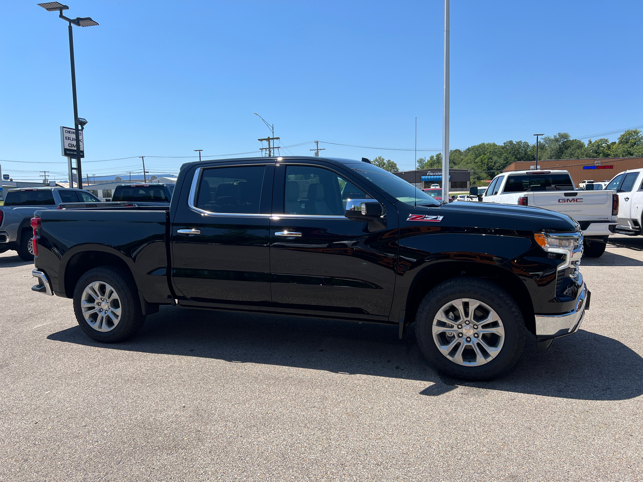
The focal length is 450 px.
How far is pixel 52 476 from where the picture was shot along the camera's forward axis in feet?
8.24

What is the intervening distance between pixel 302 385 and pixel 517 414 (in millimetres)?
1620

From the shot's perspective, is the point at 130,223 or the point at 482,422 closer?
the point at 482,422

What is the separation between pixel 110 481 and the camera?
2467 millimetres

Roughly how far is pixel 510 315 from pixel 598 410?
2.77 ft

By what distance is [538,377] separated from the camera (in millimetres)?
3703

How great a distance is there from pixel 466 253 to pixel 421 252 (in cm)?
35

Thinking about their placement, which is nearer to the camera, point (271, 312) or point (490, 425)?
point (490, 425)

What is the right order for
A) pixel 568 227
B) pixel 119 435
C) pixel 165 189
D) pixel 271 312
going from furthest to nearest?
pixel 165 189, pixel 271 312, pixel 568 227, pixel 119 435

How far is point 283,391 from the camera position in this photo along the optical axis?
354 centimetres

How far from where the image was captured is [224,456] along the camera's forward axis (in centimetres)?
267

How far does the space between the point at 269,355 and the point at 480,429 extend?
2.10 metres

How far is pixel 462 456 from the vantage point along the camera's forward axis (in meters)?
2.63

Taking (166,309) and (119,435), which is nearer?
(119,435)

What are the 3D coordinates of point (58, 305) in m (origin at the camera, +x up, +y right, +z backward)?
(-0.95, -3.86, -6.55)

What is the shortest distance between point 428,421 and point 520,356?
1.55 metres

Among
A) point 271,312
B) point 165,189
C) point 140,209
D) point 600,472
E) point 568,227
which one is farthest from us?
point 165,189

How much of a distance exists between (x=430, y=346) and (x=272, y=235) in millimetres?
1676

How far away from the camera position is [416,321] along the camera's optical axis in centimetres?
376

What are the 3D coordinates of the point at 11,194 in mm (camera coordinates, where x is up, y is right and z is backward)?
(1257, -8334, -11969)

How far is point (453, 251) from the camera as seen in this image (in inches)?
140

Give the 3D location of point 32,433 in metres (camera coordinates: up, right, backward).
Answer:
(-1.29, -1.93, -2.99)

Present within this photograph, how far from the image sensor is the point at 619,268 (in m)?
8.52
